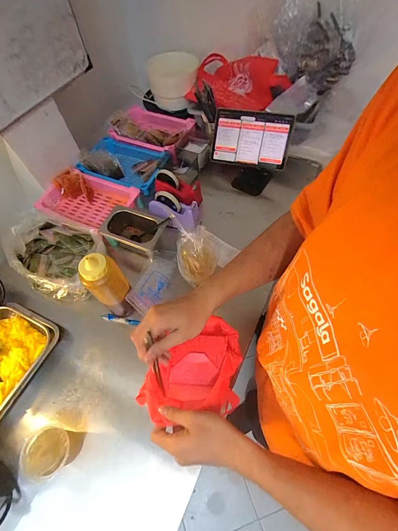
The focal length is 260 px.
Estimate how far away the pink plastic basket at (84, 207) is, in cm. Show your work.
Opposite edges: (34, 205), (139, 191)
Real span ≈ 34.2 cm
Apparent span = √((139 − 34)² + (205 − 191)²) = 106 px
Distance = focal length × real span ÷ apparent span = 260 × 34.2 ÷ 106 = 83.9 cm
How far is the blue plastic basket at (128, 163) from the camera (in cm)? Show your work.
Opposite edges: (77, 162), (153, 190)
Real span ≈ 29.1 cm
Apparent span = √((153 − 77)² + (190 − 162)²) = 81 px
Distance = focal length × real span ÷ apparent span = 260 × 29.1 ÷ 81 = 93.4 cm
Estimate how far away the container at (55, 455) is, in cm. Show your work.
Opposite edges: (20, 453), (79, 452)
Real span ≈ 11.9 cm
Apparent span = √((79 − 20)² + (453 − 452)²) = 59 px
Distance = focal length × real span ÷ apparent span = 260 × 11.9 ÷ 59 = 52.4 cm
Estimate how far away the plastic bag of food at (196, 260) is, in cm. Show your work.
Opposite edges: (195, 228), (198, 286)
Real span ≈ 13.6 cm
Apparent span = √((198 − 195)² + (286 − 228)²) = 58 px
Distance = focal length × real span ÷ apparent span = 260 × 13.6 ÷ 58 = 61.0 cm
